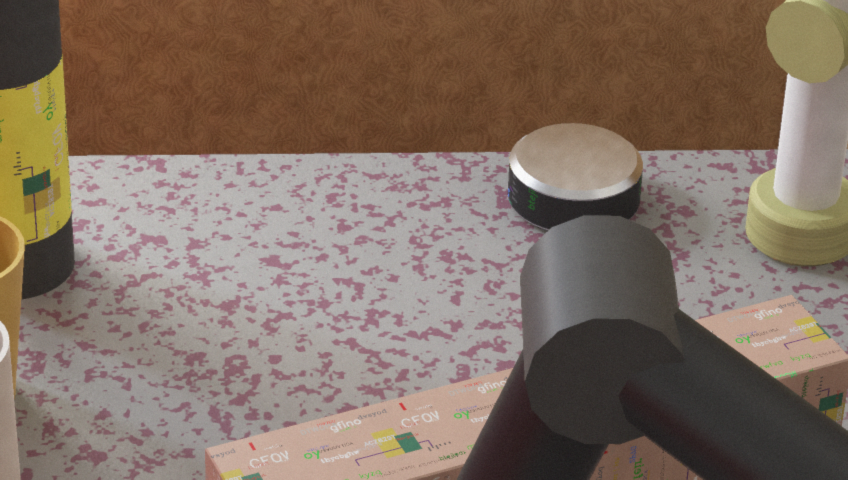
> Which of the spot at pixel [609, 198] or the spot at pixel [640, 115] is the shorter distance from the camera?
the spot at pixel [609, 198]
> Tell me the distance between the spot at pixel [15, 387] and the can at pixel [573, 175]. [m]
roughly 0.38 metres
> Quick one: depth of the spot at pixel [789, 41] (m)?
roughly 1.57 metres
